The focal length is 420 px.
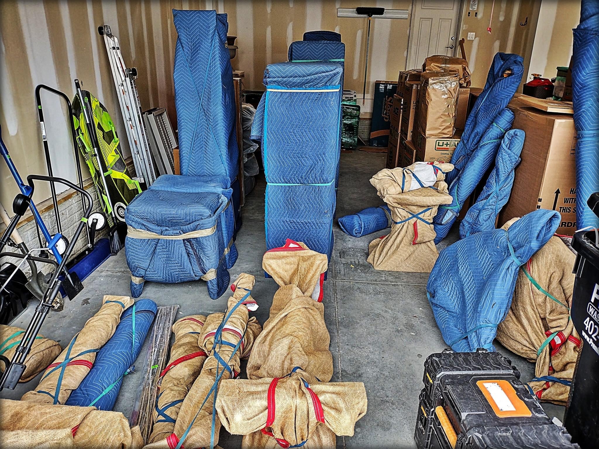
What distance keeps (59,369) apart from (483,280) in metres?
2.26

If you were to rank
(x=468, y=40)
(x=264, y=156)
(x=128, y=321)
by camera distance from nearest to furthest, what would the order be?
1. (x=128, y=321)
2. (x=264, y=156)
3. (x=468, y=40)

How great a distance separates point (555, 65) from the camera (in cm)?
536

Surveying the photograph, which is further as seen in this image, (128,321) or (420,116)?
(420,116)

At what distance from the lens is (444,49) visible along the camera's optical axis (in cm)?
748

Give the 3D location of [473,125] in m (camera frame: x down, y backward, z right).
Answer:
(-0.89, -3.78, 1.56)

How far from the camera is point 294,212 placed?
3072mm

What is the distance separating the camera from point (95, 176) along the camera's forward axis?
335 cm

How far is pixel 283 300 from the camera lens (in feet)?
7.85

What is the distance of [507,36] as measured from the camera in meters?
7.37

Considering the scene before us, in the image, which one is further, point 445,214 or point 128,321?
point 445,214

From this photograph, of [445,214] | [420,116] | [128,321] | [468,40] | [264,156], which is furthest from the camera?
[468,40]

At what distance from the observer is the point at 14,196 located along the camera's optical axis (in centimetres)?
268

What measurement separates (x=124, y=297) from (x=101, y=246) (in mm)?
966

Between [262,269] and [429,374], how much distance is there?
1961 millimetres

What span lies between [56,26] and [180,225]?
5.62 ft

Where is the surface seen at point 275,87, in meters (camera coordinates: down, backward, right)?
(-0.91, -2.80, -0.16)

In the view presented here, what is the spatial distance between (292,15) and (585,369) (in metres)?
7.41

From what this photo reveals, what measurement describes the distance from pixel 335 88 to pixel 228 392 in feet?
6.57

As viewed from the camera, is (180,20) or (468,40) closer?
(180,20)

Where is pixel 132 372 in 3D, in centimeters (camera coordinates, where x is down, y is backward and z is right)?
(80, -227, -90)

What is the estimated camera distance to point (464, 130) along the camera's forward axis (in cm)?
396

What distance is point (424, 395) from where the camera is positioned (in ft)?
5.26
